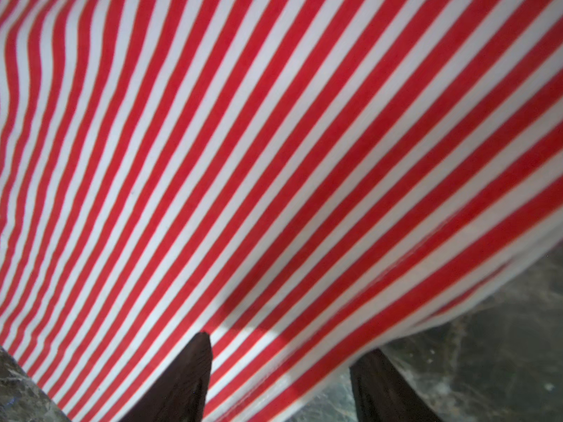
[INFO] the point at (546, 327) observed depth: 7.8 cm
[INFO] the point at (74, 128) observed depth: 10.6 cm
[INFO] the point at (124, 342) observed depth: 13.5 cm
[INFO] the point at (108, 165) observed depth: 10.7 cm
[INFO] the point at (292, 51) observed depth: 7.8 cm
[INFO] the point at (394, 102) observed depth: 7.4 cm
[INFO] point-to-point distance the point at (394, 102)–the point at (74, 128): 13.3 cm
